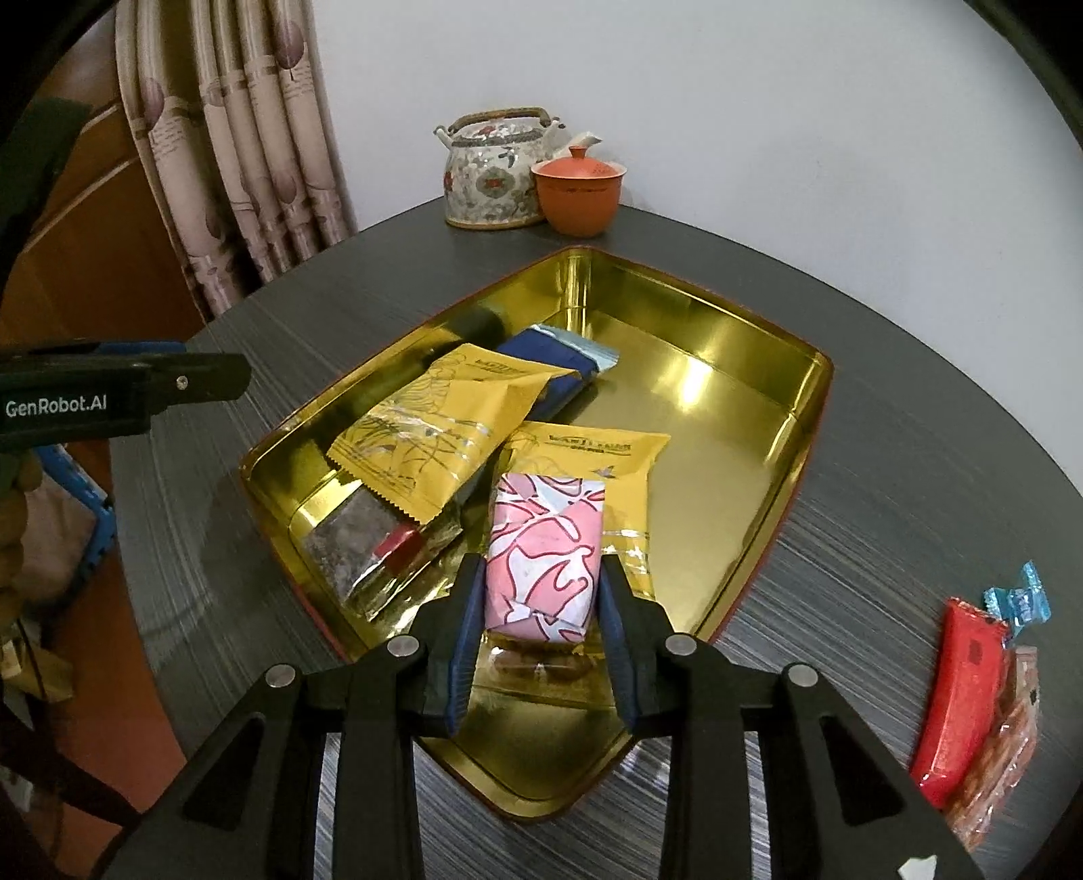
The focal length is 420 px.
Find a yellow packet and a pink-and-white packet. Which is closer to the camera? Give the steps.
Yellow packet: at (595, 460), depth ≈ 15.6 cm
Pink-and-white packet: at (543, 552), depth ≈ 11.0 cm
Depths: 11.0 < 15.6
Closer to the camera: pink-and-white packet
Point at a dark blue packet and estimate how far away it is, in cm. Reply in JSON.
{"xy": [570, 351], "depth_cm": 22.4}
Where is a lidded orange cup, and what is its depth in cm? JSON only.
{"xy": [579, 188], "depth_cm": 30.9}
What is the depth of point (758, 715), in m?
0.063
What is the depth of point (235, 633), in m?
0.147
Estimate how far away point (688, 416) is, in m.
0.216
